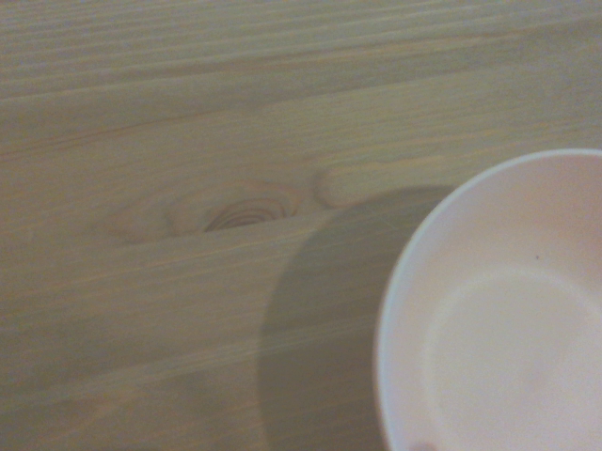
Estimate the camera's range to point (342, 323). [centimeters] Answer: 19.5 cm.
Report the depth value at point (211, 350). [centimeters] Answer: 18.8 cm.
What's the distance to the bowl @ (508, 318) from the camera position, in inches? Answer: 7.8 in.
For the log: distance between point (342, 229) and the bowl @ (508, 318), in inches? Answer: 2.5 in.
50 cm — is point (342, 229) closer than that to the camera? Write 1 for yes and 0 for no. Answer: 1
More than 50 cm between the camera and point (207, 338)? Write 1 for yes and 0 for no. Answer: 0
